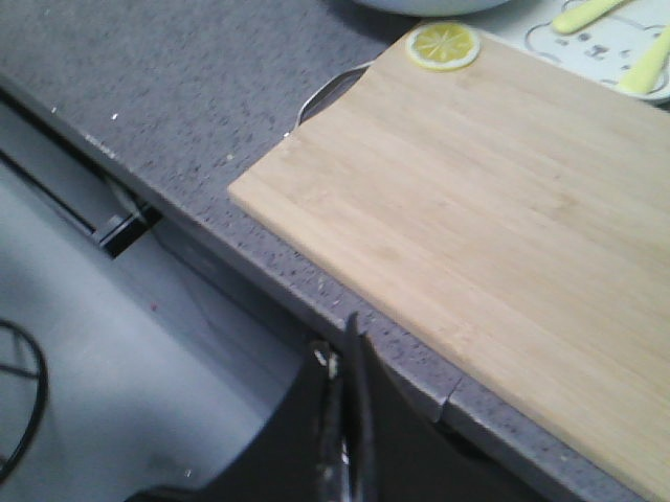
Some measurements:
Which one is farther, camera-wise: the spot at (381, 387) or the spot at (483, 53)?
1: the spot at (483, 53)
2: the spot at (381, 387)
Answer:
1
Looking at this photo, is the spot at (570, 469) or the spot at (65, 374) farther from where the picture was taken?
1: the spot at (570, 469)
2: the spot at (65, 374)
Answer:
2
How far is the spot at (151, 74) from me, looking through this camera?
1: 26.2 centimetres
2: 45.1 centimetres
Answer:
2
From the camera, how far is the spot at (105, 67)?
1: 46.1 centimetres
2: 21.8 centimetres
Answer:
1
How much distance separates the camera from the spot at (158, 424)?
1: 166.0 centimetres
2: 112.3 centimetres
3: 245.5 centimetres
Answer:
2
